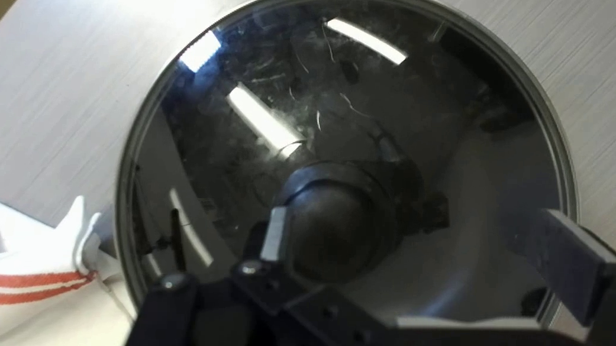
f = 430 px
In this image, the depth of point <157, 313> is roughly 3.9 inches.
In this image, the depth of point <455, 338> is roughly 3.6 inches.
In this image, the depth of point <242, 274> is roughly 4.4 inches.
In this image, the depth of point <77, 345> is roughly 14.4 inches.
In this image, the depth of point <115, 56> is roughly 14.2 inches.
